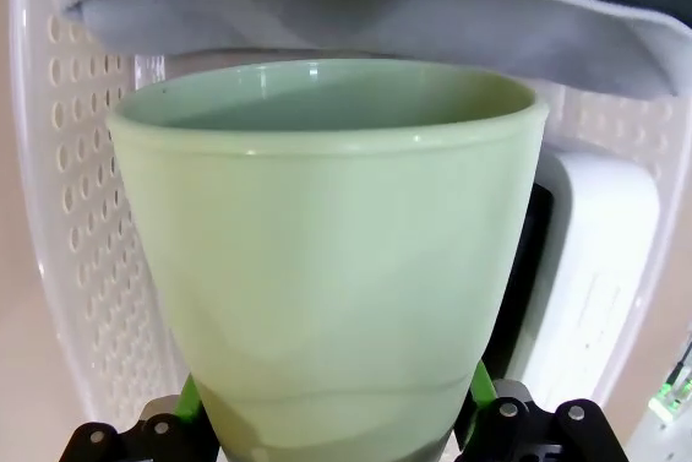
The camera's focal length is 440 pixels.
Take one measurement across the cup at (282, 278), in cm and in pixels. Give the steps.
Physical span ≈ 6.7 cm
Edge pixels: (155, 282), (509, 273)
Apparent span = √((509 − 155)² + (282 − 273)²) = 354 px
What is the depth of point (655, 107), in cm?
19.4
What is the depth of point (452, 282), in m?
0.07
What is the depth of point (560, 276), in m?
0.13
